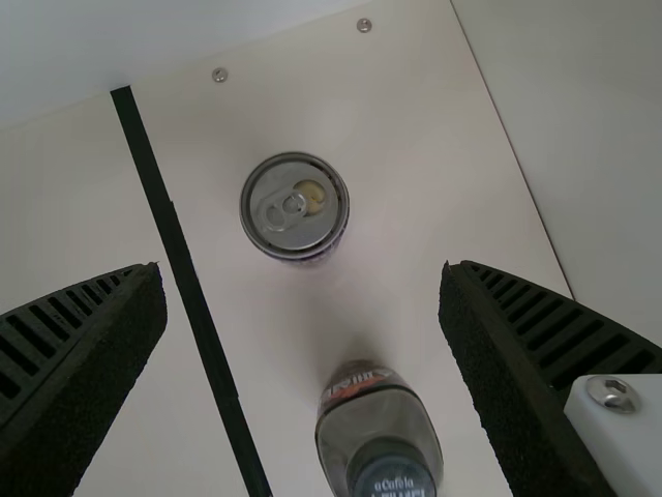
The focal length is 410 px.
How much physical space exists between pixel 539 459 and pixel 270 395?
306mm

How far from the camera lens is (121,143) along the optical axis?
358 millimetres

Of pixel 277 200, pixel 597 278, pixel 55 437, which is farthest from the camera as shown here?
pixel 597 278

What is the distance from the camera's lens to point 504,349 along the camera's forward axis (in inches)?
3.04

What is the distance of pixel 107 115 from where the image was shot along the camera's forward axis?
35.9cm

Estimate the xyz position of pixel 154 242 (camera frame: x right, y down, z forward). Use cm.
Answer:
(-15.3, -0.4, 35.1)

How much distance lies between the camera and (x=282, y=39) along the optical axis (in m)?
0.367

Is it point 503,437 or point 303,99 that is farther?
point 303,99

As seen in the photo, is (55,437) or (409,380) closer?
(55,437)

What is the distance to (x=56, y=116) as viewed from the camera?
0.359 m

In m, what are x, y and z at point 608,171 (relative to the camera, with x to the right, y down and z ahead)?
(0.184, -0.051, 0.267)

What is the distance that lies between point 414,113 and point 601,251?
0.188 m

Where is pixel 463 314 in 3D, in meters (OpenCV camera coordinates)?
(0.032, 0.016, 0.097)

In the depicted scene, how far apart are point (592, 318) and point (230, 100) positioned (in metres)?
0.347

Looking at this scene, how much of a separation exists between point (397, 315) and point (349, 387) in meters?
0.115

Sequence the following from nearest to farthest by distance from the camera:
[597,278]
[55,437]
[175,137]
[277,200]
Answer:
1. [55,437]
2. [277,200]
3. [597,278]
4. [175,137]

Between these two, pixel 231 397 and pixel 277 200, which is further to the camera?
pixel 231 397

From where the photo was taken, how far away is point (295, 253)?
8.04 inches

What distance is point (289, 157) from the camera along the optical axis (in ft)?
0.672

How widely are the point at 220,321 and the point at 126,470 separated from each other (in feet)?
0.477

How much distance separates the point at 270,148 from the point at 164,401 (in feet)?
0.768

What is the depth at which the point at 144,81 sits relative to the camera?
14.26 inches

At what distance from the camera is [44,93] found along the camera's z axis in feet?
1.094
